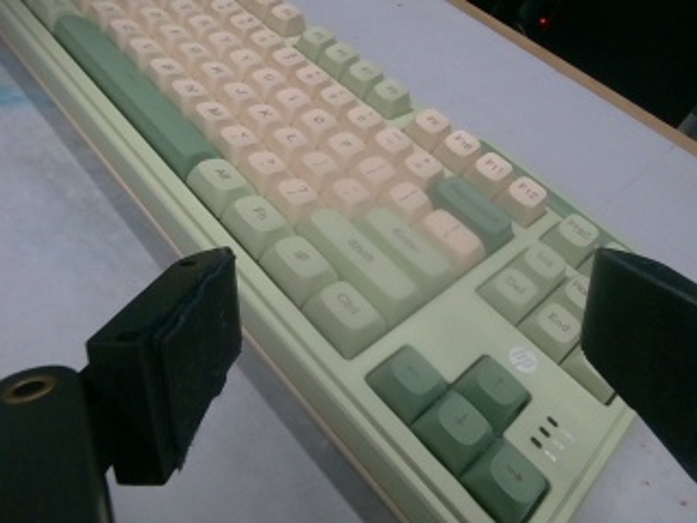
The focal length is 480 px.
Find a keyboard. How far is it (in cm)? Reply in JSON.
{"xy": [410, 245], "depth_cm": 17.3}
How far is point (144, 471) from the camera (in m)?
0.068
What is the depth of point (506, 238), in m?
0.192
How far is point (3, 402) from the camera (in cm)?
6.0
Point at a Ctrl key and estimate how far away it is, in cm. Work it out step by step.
Pixel: (347, 321)
Edges: (321, 292), (368, 343)
Span in pixels = √((368 - 321)² + (343 - 292)²) = 69 px
Physical span ≈ 2.2 cm
Distance = focal length × physical span / span in pixels = 480 × 2.2 / 69 = 15.3 cm
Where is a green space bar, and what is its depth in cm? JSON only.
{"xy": [173, 136], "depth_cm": 18.2}
